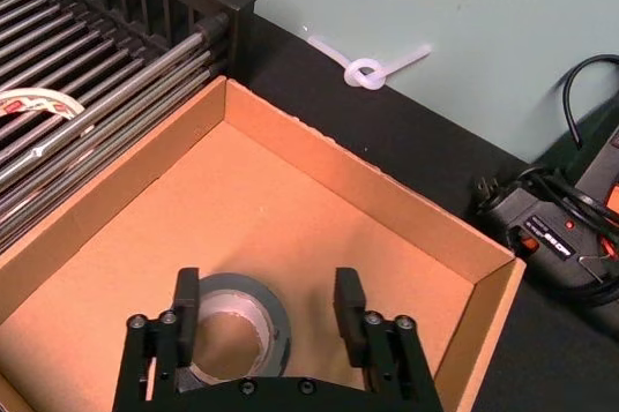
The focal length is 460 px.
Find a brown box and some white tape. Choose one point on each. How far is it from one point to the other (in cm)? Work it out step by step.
Brown box: pixel (232, 187), depth ≈ 28.6 cm
White tape: pixel (20, 100), depth ≈ 29.1 cm
Gap across the image ≈ 14.8 cm
Depth gap = 29.1 - 28.6 = 0.5 cm
Total distance = sqrt(gap across the image^2 + depth gap^2) = sqrt(14.8^2 + 0.5^2) = 14.8 cm
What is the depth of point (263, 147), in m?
0.307
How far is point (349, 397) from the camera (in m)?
0.118
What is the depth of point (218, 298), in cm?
22.5
